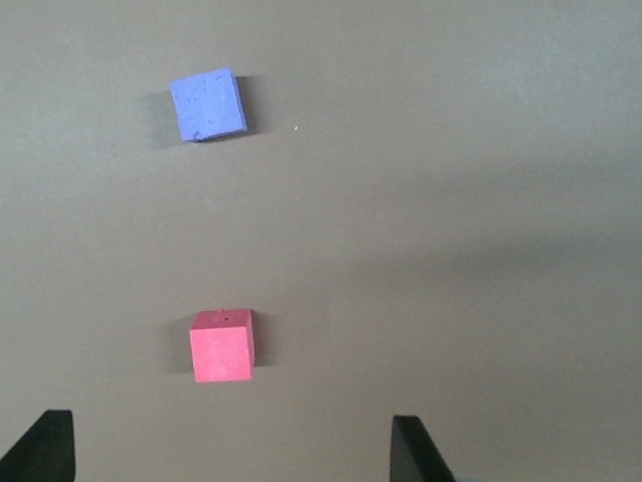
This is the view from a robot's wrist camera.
Give your best guess for how wide the pink block located at (221, 334) is. I need it in centimeters.
Answer:
approx. 6 cm
Please work out how wide the purple-blue cube located at (204, 97) is. I need it in centimeters.
Answer:
approx. 6 cm
How far off is the purple-blue cube located at (204, 97) from the pink block located at (221, 334)? I need it in centimeters.
Answer:
approx. 24 cm
